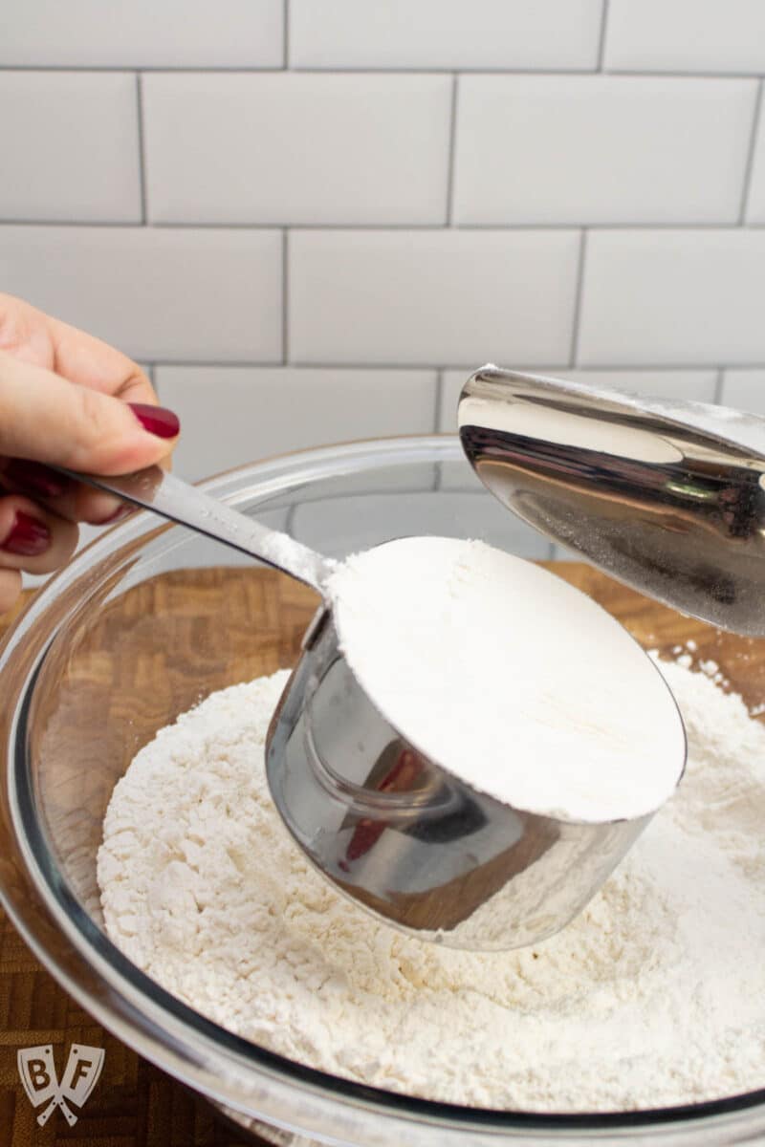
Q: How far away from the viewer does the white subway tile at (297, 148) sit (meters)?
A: 0.839 m
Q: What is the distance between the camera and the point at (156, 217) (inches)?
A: 33.7 in
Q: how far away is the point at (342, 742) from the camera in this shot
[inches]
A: 22.1 in
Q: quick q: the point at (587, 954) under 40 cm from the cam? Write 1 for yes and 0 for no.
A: 0
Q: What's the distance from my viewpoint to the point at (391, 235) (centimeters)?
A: 86.4 cm
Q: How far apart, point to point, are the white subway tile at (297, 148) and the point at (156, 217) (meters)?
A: 0.081 m
